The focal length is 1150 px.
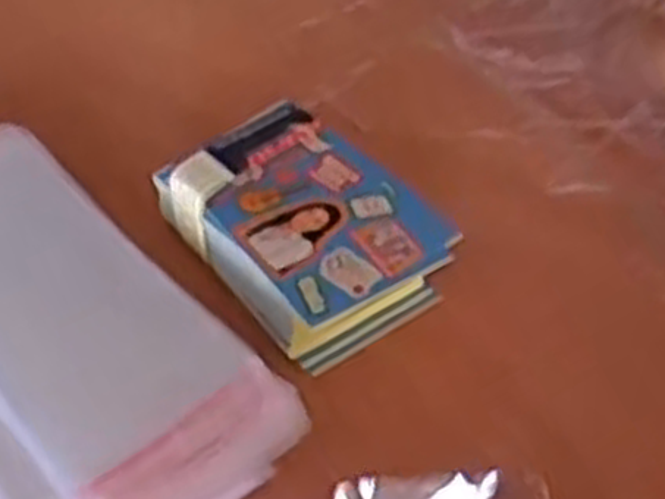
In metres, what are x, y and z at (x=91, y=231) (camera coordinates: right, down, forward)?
(-0.091, -0.007, 0.431)

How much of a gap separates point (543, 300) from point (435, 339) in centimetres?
4.4

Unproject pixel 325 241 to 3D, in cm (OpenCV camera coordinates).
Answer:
(-0.3, -0.3, 40.5)

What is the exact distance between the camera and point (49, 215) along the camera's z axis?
17.30 inches

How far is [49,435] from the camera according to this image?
1.223ft

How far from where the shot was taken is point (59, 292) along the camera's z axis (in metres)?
0.413

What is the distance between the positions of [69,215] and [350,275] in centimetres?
11.8

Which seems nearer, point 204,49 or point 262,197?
point 262,197

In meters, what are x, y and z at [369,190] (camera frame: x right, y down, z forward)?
(0.013, -0.022, 0.423)

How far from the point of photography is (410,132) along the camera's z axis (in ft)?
1.615

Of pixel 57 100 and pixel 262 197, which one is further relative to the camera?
pixel 57 100

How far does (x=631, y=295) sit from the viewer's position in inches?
16.65

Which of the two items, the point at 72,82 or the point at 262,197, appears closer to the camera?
the point at 262,197

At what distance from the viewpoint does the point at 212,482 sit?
0.357 metres

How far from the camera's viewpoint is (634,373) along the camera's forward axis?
1.302ft

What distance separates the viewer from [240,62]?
52.8cm

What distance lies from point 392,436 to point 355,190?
0.307ft

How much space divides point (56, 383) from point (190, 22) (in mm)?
226

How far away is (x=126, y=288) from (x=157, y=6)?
0.199 m

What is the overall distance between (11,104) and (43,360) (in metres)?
0.180

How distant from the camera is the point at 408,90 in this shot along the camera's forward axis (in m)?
0.507
